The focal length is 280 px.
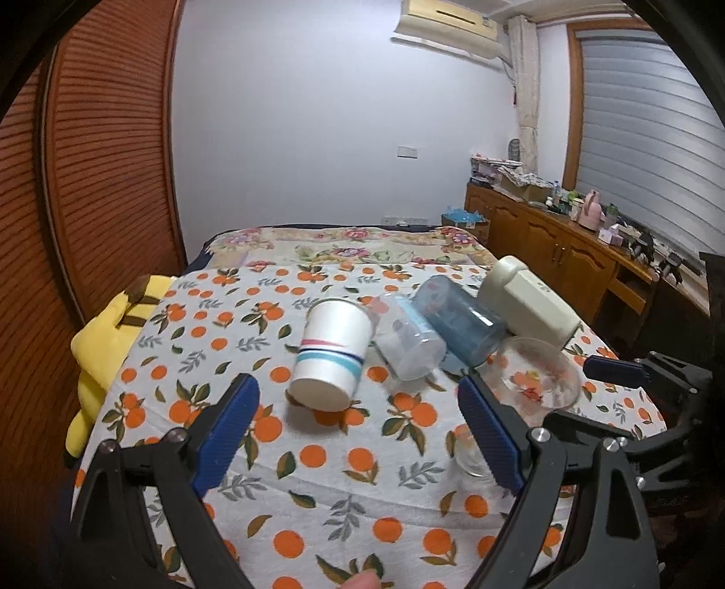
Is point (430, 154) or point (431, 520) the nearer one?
point (431, 520)

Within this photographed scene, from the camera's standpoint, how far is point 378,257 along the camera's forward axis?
1.200 m

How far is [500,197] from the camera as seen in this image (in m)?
1.803

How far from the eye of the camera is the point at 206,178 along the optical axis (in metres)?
1.820

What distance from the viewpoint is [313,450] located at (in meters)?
0.198

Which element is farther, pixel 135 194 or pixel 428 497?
pixel 135 194

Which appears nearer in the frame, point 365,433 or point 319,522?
point 319,522

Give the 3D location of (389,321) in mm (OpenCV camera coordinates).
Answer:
(29, 20, 271)

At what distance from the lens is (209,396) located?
226 mm

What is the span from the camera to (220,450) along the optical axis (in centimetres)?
7.3

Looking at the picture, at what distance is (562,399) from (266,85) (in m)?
2.314

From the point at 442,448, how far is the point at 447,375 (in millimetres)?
89

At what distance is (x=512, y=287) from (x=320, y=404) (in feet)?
0.863

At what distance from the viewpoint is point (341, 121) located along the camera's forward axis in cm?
179.9

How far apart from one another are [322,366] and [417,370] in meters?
0.101

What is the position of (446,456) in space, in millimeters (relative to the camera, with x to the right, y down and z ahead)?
(72, 129, 198)

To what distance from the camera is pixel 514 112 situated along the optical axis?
6.131 ft

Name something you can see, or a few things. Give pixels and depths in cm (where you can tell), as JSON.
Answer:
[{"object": "blue tumbler", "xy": [458, 319], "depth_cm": 27.7}, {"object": "clear plastic cup", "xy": [408, 342]}, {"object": "floral cover", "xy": [345, 244], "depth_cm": 129.7}, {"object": "yellow plush toy", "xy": [107, 326]}, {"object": "wooden sideboard", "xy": [567, 253], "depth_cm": 126.2}, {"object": "cream mug", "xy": [528, 299], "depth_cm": 29.5}]
